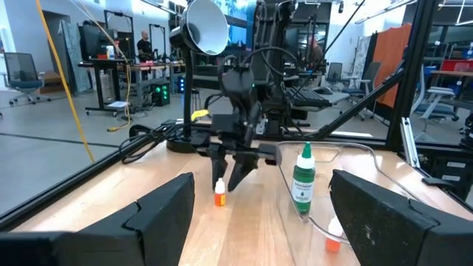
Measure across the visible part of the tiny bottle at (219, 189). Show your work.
Real size ≈ 4.8 cm
Opposite edges: (219, 178), (219, 205)
Size in the image = 205 − 178 = 27 px
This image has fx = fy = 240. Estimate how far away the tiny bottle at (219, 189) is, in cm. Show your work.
Depth = focal length × real size / size in the image = 240 × 4.8 / 27 = 42.7 cm
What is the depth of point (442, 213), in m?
0.064
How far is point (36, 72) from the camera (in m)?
4.675
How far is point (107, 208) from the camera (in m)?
0.399
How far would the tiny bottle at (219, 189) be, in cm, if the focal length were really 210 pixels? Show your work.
Depth = focal length × real size / size in the image = 210 × 4.8 / 27 = 37.3 cm
